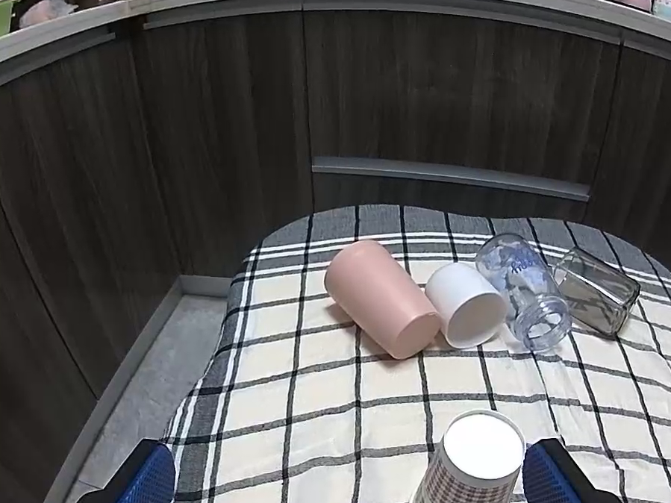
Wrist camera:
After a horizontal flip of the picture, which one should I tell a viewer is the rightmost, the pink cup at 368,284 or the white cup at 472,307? the pink cup
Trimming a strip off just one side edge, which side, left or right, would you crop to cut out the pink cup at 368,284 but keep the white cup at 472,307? left
